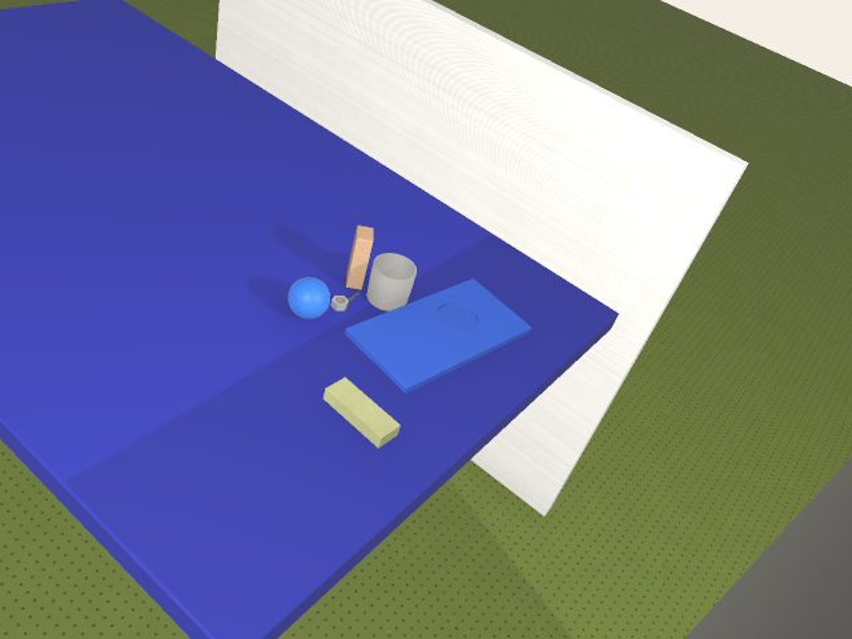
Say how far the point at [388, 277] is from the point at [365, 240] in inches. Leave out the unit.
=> 2
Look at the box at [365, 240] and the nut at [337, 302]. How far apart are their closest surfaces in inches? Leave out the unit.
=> 1
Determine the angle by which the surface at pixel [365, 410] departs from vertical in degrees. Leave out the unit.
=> 90
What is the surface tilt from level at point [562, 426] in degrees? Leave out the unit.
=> 90
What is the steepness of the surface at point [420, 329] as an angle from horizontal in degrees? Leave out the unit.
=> 0
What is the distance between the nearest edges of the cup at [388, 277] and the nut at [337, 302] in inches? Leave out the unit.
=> 1
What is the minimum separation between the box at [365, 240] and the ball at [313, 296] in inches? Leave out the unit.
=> 2
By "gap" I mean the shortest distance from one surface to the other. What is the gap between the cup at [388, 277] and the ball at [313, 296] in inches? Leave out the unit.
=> 2
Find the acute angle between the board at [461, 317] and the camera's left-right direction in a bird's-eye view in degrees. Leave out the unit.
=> 42
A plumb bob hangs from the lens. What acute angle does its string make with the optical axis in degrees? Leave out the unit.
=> 51
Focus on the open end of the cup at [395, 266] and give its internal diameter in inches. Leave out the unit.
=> 2
